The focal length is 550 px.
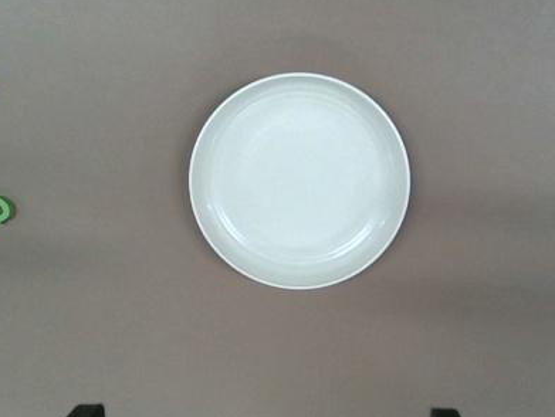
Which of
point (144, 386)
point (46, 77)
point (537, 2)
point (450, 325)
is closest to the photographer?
point (537, 2)

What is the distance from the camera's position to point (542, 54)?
47.6cm

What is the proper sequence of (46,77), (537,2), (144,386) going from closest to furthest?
(537,2), (46,77), (144,386)

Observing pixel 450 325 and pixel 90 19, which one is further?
pixel 450 325

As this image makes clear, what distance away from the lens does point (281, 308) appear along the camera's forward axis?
0.551 m

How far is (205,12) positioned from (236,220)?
188mm

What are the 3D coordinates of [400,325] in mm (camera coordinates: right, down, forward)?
(126, 119, 549)

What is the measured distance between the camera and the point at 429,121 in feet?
1.630

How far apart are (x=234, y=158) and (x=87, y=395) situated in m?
0.303

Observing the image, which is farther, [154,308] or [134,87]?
[154,308]

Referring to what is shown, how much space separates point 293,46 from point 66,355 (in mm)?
386

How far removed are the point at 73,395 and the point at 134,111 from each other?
1.014 ft

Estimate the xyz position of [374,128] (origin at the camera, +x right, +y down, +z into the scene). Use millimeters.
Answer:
(87, -71, 489)

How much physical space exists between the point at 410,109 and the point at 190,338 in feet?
1.028

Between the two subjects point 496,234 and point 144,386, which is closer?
point 496,234

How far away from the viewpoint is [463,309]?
54.1cm

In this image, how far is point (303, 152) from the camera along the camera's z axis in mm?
507

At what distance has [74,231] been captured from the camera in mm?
541

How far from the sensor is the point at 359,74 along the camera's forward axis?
1.607 ft

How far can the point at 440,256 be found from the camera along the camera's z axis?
0.528 meters

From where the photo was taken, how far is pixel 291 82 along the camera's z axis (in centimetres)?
48.1

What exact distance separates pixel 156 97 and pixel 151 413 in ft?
1.090

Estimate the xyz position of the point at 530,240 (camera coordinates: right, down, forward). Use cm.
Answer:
(24.6, 3.1, 51.9)
